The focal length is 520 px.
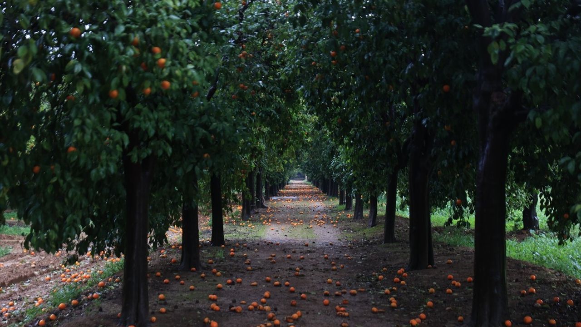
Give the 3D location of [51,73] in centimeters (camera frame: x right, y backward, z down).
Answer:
(-221, -483, -83)

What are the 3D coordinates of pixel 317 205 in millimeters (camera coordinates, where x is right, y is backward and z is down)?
(1820, -35750, 2909)

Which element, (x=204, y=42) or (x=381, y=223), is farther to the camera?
(x=381, y=223)

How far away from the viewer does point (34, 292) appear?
1161 centimetres

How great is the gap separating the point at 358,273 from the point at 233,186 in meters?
4.69

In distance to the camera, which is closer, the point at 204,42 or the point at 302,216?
the point at 204,42

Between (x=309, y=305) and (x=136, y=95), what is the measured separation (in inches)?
170

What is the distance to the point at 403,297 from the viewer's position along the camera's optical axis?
8.81 metres

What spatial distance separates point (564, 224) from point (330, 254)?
23.5 ft

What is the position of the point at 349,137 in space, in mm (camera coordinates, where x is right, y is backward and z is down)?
(1410, -12516, -615)

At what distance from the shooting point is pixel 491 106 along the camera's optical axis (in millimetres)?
6281

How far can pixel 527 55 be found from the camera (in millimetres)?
4824

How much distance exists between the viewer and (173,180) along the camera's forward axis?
22.7 ft

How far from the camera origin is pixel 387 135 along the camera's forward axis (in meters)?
12.6

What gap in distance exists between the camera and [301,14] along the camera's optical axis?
736cm

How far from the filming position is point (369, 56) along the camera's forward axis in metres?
8.23

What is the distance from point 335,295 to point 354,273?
95.0 inches

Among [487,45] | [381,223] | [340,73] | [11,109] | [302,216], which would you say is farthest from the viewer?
[302,216]

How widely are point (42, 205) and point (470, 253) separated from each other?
1011 centimetres

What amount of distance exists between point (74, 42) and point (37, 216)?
5.31ft

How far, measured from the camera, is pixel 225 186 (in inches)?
575

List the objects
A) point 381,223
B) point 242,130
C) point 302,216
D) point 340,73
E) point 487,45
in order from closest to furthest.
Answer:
point 487,45 < point 242,130 < point 340,73 < point 381,223 < point 302,216

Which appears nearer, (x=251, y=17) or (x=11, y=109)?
(x=11, y=109)
